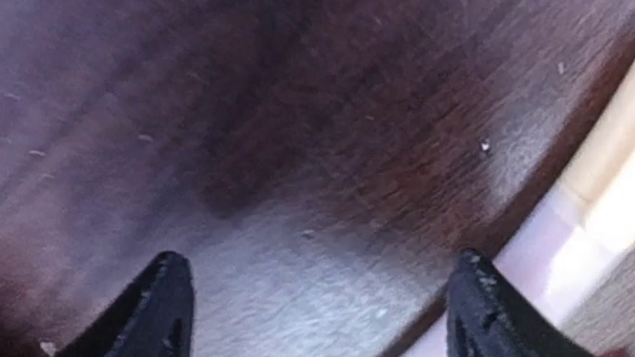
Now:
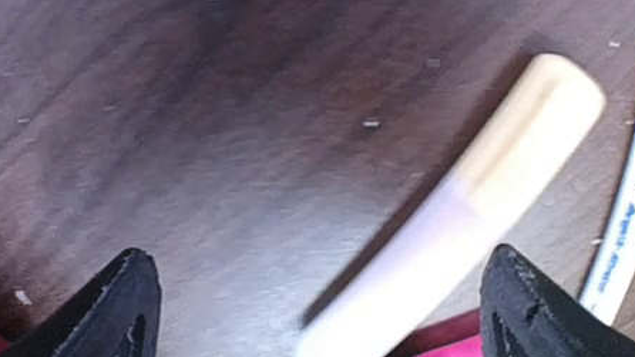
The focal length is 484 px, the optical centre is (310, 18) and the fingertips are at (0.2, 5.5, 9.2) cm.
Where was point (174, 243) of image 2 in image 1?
[231, 298]
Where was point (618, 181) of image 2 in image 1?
out of view
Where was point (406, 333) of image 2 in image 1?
out of view
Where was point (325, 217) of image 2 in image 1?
[423, 261]
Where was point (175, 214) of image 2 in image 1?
[233, 264]
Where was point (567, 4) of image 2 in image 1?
out of view
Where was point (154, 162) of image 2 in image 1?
[204, 204]
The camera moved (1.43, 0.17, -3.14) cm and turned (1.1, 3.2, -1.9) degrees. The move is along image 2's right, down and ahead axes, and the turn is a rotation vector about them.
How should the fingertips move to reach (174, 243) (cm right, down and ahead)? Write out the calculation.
Match in image 1: (231, 298)
Lens distortion: too large to triangulate
Depth ≈ 13.6 cm
Right of the camera ≈ -4.2 cm
Down from the camera ≈ 7.1 cm
Offset = (right, down, depth) - fingertips = (-4.2, 7.1, 13.6) - (0.2, 5.5, 9.2) = (-4.4, 1.6, 4.4) cm
If I closed now, would that point be between the fingertips? no
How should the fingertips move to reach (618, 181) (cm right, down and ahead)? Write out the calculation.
Match in image 1: out of view, so can't triangulate
Depth ≈ 12.2 cm
Right of the camera ≈ 9.5 cm
Down from the camera ≈ 5.0 cm
Offset = (right, down, depth) - fingertips = (9.5, 5.0, 12.2) - (0.2, 5.5, 9.2) = (9.3, -0.5, 3.0) cm
If I closed now, would that point be between the fingertips? no
